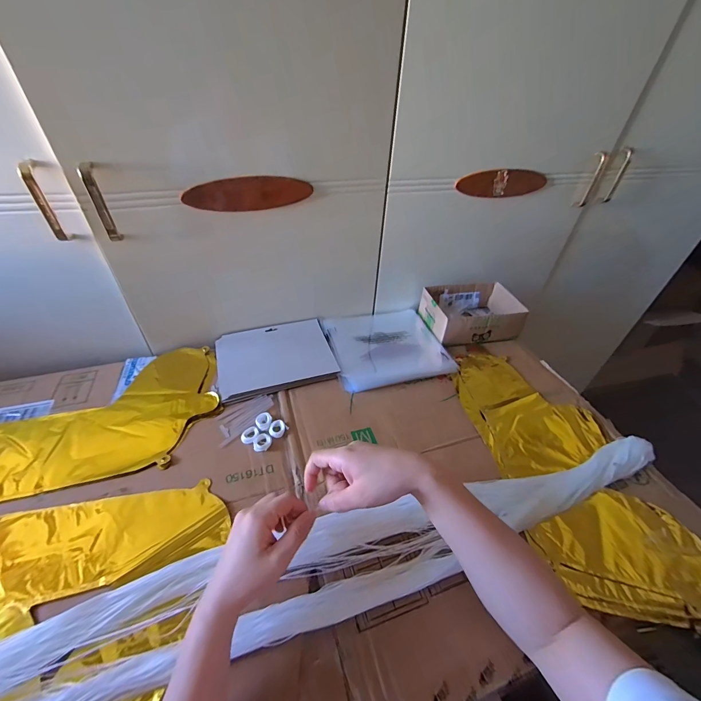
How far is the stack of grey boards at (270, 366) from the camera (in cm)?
62.7
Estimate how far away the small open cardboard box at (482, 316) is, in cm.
72.5
